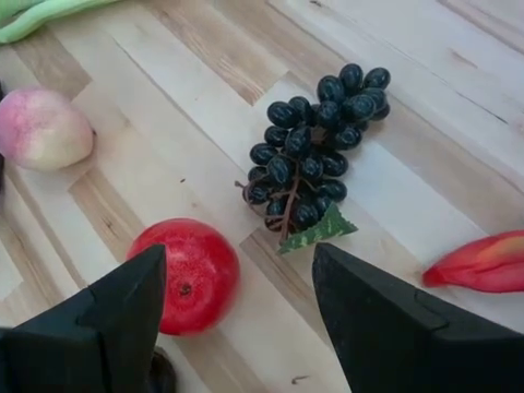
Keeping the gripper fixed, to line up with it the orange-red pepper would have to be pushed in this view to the left.
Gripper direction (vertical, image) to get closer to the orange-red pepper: down.
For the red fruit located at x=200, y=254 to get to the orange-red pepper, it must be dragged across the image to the right.
